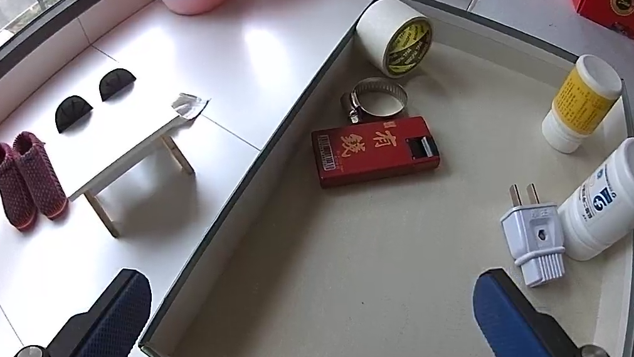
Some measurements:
Query: Work out how far the red carton at column 396, row 146 is from the camera's viewpoint.
Result: 211 millimeters.
Query: How far back from the lens is the small tape roll at column 396, row 36?
Result: 227 millimeters.
Query: Give me a length estimate for the red carton at column 396, row 146.
Result: 68 millimeters.
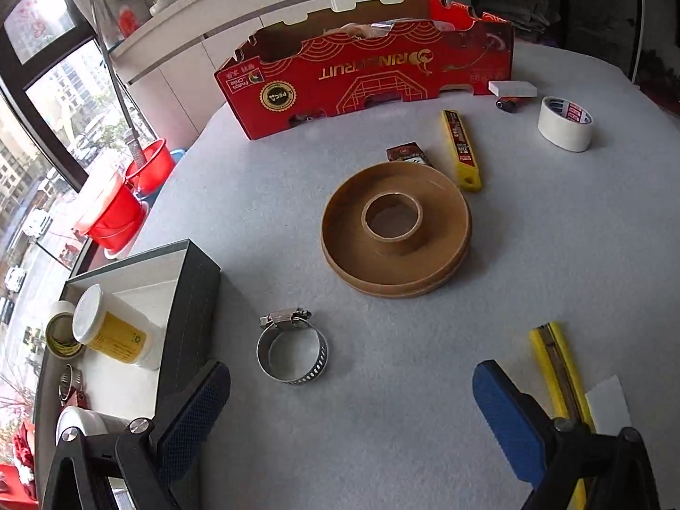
Query: Work out how far the metal hose clamp is from the camera's viewpoint.
Result: 146 millimeters.
Query: How far back from the lens is the wide brown spool?
Result: 149 millimeters.
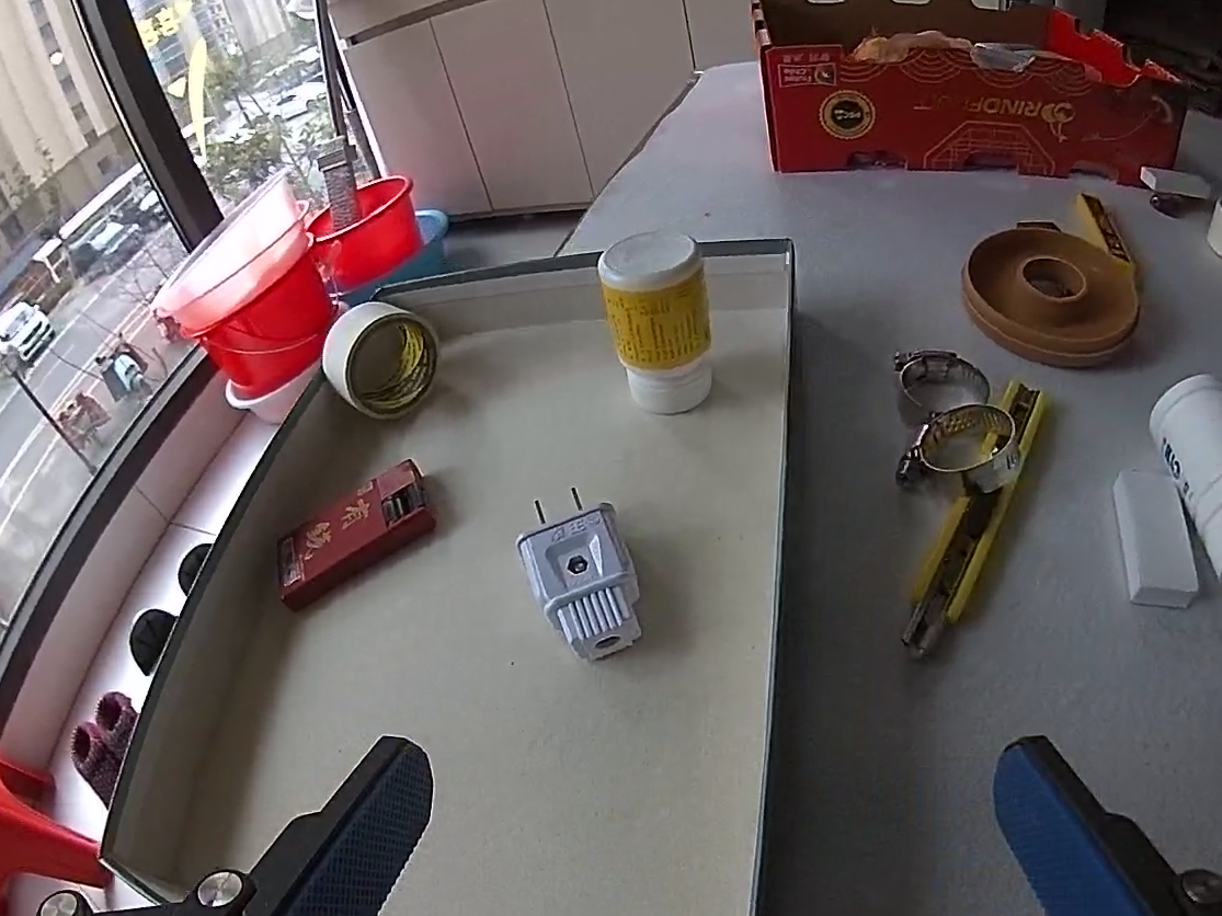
Query: Work out how far the white block at column 1145, row 499 is from the camera's viewpoint.
Result: 198 millimeters.
Query: How far back from the lens is the yellow-labelled jar?
Result: 201 millimeters.
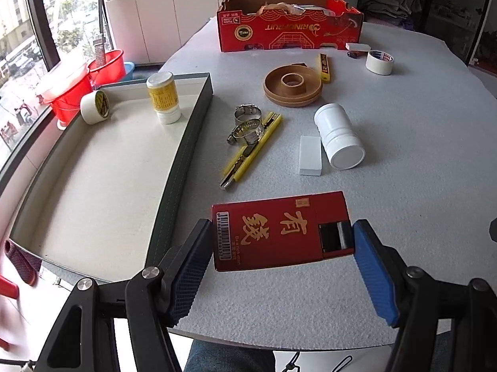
Query: Work out how far the brown spool is from the camera's viewpoint.
Result: 348 millimeters.
Query: How far back from the lens is the white block at column 309, row 143?
Result: 268 millimeters.
